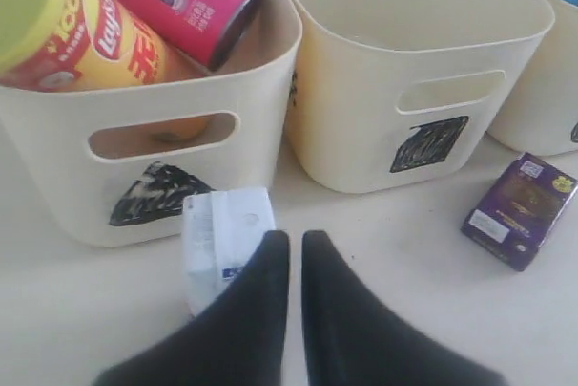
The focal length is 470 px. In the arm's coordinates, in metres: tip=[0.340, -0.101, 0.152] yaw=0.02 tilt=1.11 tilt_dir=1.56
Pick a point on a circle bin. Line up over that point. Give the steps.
Circle bin: pixel (110, 201)
Going straight down, the gripper lands: below the image
Gap right in the image ≈ -0.108 m
Gap up in the image ≈ 0.115 m
Image right, in the arm's axes = (cos(yaw), sin(yaw)) = (cos(0.02), sin(0.02)) = (1.000, 0.020)
Image up, in the arm's axes = (-sin(yaw), cos(yaw)) = (-0.020, 1.000)
Move = gap right * image right + gap up * image up = -0.108 * (1.000, 0.020) + 0.115 * (-0.020, 1.000) = (-0.110, 0.113) m
Goal = tip + move = (0.340, -0.101) + (-0.110, 0.113) = (0.230, 0.012) m
Distance to move = sqrt((-0.110)^2 + 0.113^2) = 0.158 m
Lined up before moving (within 0.02 m)? 0.158 >= 0.02, so no
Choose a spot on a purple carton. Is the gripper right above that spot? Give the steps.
Purple carton: pixel (513, 220)
Going straight down, the gripper lands: below the image
Gap right in the image ≈ 0.162 m
Gap up in the image ≈ 0.139 m
Image right, in the arm's axes = (cos(yaw), sin(yaw)) = (cos(0.02), sin(0.02)) = (1.000, 0.020)
Image up, in the arm's axes = (-sin(yaw), cos(yaw)) = (-0.020, 1.000)
Move = gap right * image right + gap up * image up = 0.162 * (1.000, 0.020) + 0.139 * (-0.020, 1.000) = (0.159, 0.142) m
Goal = tip + move = (0.340, -0.101) + (0.159, 0.142) = (0.499, 0.041) m
Distance to move = sqrt(0.159^2 + 0.142^2) = 0.213 m
Lined up (within 0.02 m)? 0.213 >= 0.02, so no
